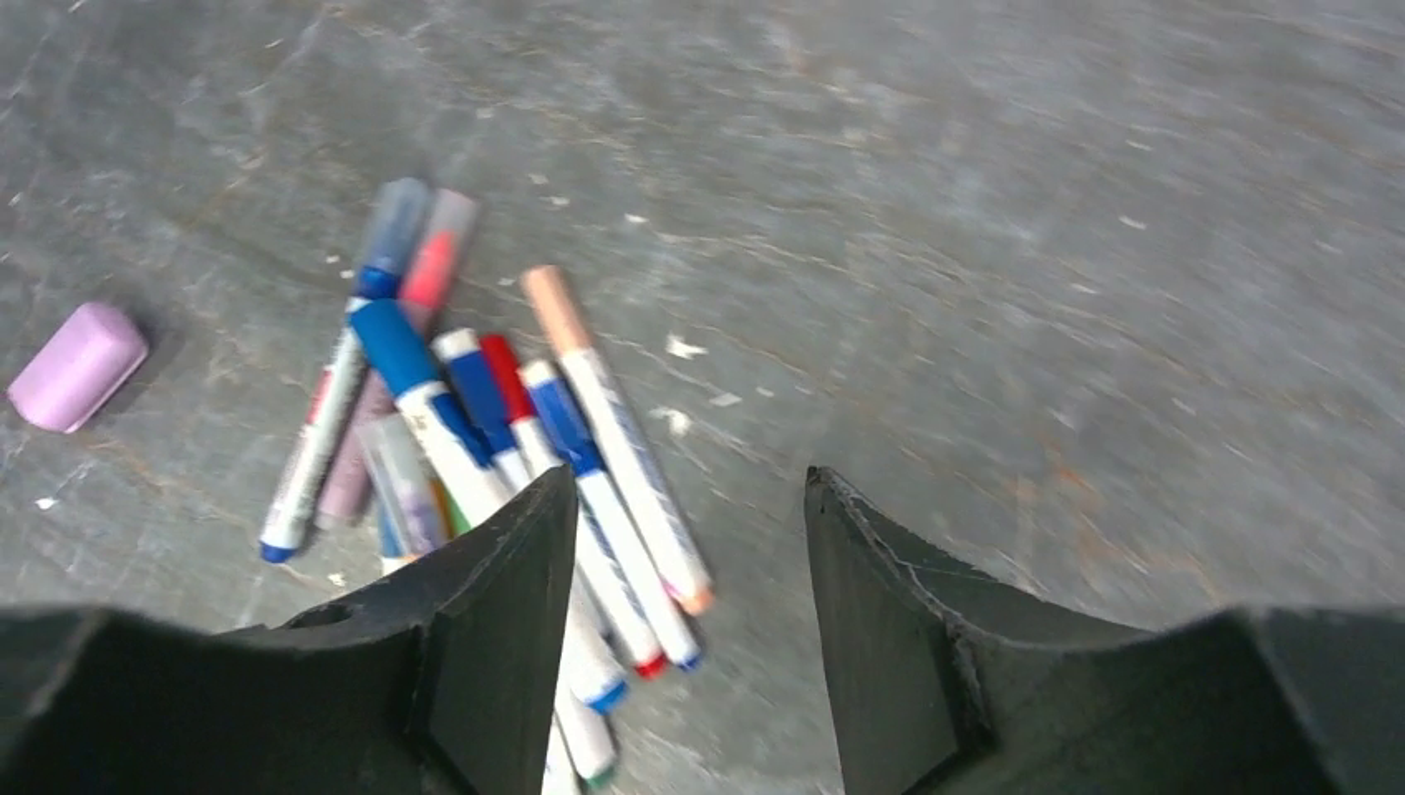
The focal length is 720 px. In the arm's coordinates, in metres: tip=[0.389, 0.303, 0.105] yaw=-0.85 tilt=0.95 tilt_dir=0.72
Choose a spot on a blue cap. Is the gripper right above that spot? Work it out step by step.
Blue cap: pixel (554, 401)
Going straight down, the gripper lands at: (697, 465)
Error right in the image ≈ -0.045 m
Error up in the image ≈ 0.021 m
Image right, in the arm's axes = (cos(yaw), sin(yaw)) = (cos(-0.85), sin(-0.85)) = (0.660, -0.751)
Image up, in the arm's axes = (-sin(yaw), cos(yaw)) = (0.751, 0.660)
Move = error right * image right + error up * image up = -0.045 * (0.660, -0.751) + 0.021 * (0.751, 0.660) = (-0.014, 0.048) m
Target = tip + move = (0.389, 0.303) + (-0.014, 0.048) = (0.375, 0.351) m
Distance to move = sqrt((-0.014)^2 + 0.048^2) = 0.050 m
Lined up (within 0.02 m)? 0.050 >= 0.02, so no
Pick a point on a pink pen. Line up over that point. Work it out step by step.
Pink pen: pixel (426, 282)
Going straight down, the gripper lands at: (697, 465)
Error right in the image ≈ -0.088 m
Error up in the image ≈ 0.060 m
Image right, in the arm's axes = (cos(yaw), sin(yaw)) = (cos(-0.85), sin(-0.85)) = (0.660, -0.751)
Image up, in the arm's axes = (-sin(yaw), cos(yaw)) = (0.751, 0.660)
Move = error right * image right + error up * image up = -0.088 * (0.660, -0.751) + 0.060 * (0.751, 0.660) = (-0.013, 0.106) m
Target = tip + move = (0.389, 0.303) + (-0.013, 0.106) = (0.376, 0.409) m
Distance to move = sqrt((-0.013)^2 + 0.106^2) = 0.107 m
Lined up before the move (within 0.02 m)? 0.107 >= 0.02, so no
